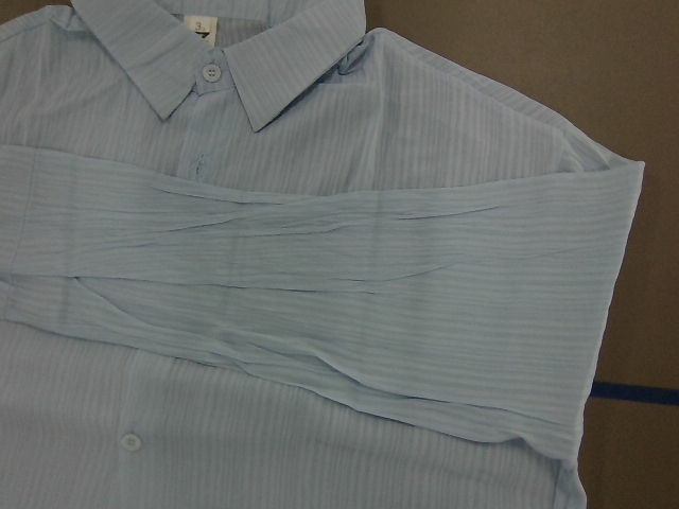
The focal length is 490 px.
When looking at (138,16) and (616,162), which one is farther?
(138,16)

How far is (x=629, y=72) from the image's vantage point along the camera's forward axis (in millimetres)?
331

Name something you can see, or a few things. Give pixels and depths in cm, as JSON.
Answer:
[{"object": "folded sleeve", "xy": [319, 319], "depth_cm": 32.0}]

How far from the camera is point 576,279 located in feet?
1.003

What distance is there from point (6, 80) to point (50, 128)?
5.3 cm

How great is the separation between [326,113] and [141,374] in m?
0.213

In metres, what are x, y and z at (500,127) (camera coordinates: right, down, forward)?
(0.107, -0.084, 0.330)

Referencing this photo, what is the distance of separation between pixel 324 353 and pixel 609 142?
23.5 cm

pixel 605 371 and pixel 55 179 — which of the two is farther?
pixel 55 179

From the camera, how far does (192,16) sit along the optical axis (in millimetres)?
354

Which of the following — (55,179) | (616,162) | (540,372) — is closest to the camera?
(540,372)

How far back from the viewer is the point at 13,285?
33.6 centimetres

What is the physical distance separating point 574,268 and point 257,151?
22.2 centimetres

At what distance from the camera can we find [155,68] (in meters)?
0.349

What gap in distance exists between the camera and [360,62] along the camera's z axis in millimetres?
339

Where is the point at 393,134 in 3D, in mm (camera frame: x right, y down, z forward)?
(36, -82, 336)

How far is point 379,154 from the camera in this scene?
33.5 cm

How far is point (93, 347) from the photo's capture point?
12.88 inches
